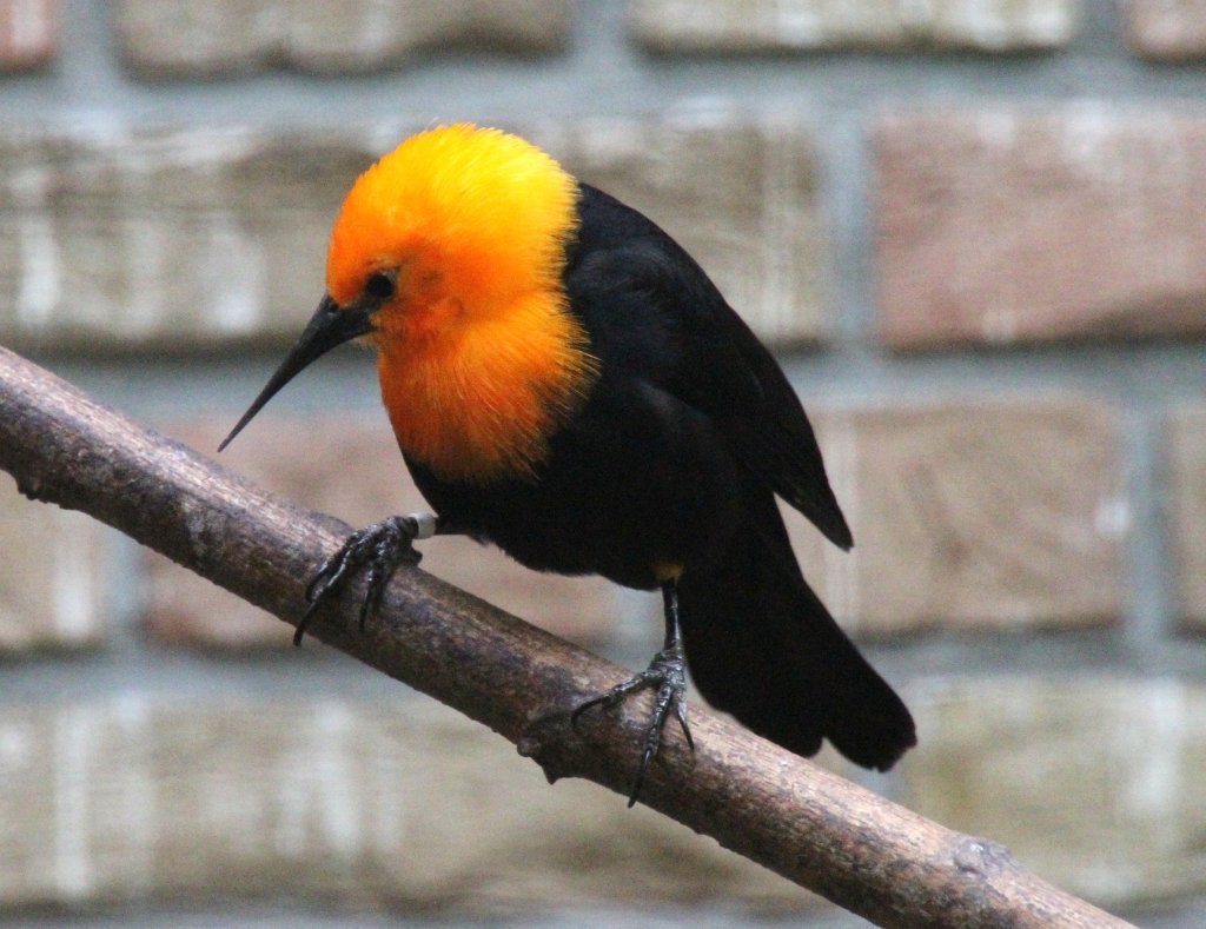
The 3D distance between the gray brick at (x=972, y=517) and the bird at (x=591, y=431) comes to 14.0 centimetres.
Of the pair the bird at (x=591, y=431) and the gray brick at (x=972, y=517), the one farther out is the gray brick.
The red brick at (x=356, y=498) lies at roughly 69.0 centimetres from the camera.
